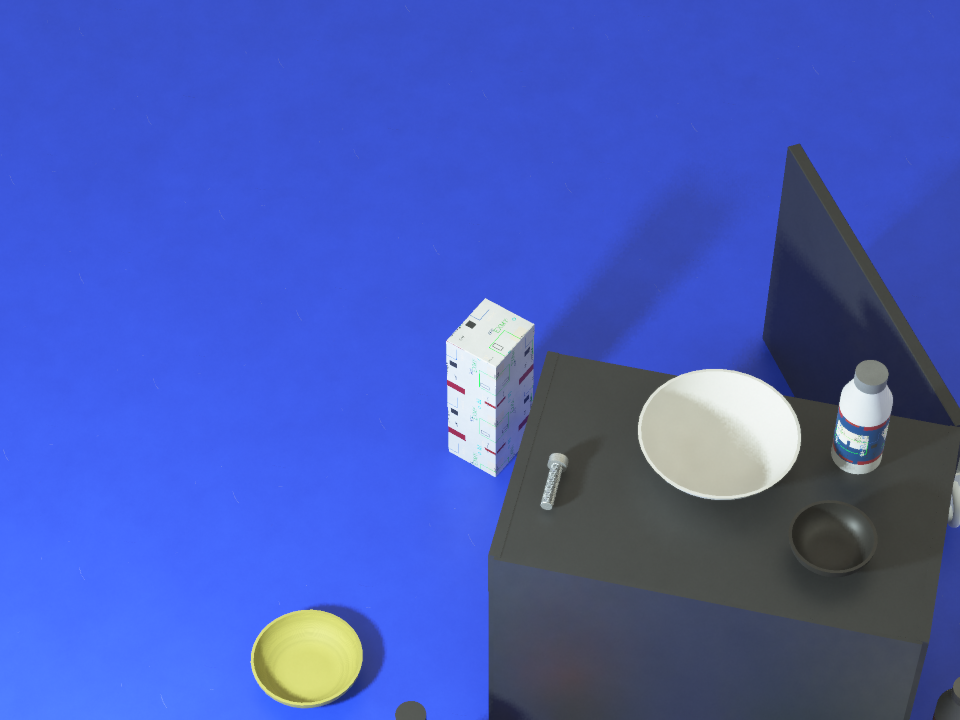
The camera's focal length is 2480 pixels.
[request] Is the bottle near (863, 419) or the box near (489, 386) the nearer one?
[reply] The bottle.
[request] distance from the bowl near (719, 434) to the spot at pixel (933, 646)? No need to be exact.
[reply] ~0.4 m.
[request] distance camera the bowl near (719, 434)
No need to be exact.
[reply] ~2.4 m.
